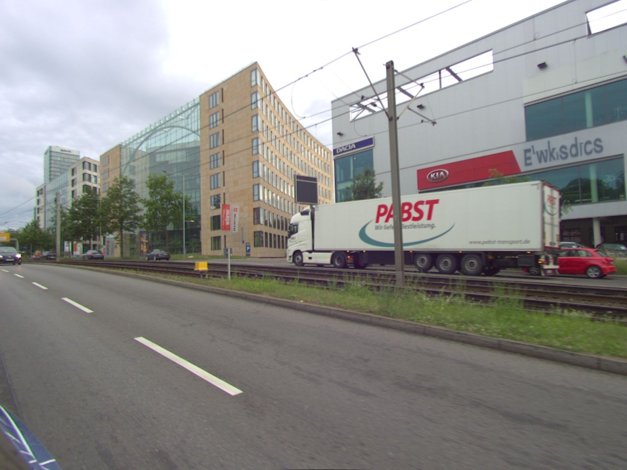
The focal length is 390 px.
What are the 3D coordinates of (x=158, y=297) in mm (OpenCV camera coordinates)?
(-4047, 1589, 10336)

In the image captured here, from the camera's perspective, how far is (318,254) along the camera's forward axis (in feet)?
82.1

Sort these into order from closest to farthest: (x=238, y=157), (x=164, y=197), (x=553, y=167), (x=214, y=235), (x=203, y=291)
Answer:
(x=203, y=291) < (x=553, y=167) < (x=164, y=197) < (x=238, y=157) < (x=214, y=235)

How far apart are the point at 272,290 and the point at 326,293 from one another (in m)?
1.51

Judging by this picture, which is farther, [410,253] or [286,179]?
[286,179]

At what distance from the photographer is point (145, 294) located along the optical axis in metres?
11.0

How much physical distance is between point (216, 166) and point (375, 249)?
5051 cm

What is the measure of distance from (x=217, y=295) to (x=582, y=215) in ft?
53.0

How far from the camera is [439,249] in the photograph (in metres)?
19.0

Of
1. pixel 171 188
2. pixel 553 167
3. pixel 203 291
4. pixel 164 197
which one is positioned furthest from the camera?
pixel 171 188

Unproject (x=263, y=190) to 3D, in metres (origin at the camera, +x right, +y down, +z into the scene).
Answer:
(-7.73, -6.56, 60.12)

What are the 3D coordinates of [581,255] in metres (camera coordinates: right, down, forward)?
(11.69, 0.86, 16.69)

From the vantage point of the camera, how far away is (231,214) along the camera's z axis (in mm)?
57663

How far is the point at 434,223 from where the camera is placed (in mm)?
19266

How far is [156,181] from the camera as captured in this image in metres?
55.0

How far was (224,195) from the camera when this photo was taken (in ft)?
213

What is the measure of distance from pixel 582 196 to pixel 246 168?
49.4 m

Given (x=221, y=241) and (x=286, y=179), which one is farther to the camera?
(x=286, y=179)

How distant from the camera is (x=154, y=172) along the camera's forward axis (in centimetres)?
5652

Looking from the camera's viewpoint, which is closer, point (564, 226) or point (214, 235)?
point (564, 226)

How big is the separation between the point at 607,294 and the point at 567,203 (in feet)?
20.1

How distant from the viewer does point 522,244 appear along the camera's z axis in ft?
53.4

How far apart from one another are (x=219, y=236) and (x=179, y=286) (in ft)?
178
